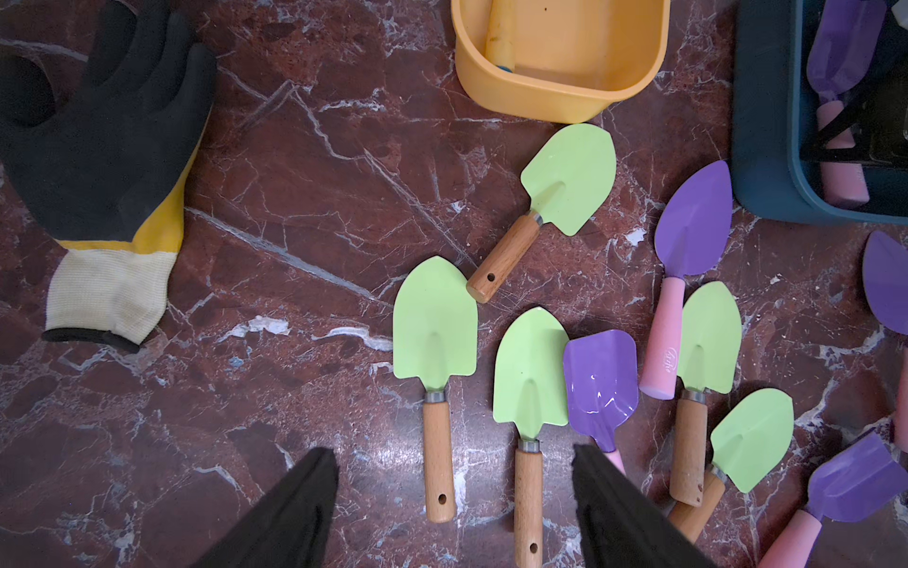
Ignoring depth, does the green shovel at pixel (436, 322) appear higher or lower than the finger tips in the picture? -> In the picture, the green shovel at pixel (436, 322) appears higher than the finger tips.
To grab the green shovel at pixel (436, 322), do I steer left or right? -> I'm going with left.
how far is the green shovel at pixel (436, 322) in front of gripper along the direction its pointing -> 0.168 m forward.
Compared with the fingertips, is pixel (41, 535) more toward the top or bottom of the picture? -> Pixel (41, 535) is nearer the bottom of the picture than the fingertips.
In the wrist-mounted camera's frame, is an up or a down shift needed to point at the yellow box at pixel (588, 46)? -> Move up in the image.
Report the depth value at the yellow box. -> 0.296 m from the camera.
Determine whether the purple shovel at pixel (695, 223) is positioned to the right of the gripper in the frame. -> Yes
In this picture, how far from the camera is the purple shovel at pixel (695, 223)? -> Close to 0.305 m.
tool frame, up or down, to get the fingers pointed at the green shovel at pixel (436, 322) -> It's down in the gripper's frame.
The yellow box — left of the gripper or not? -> No
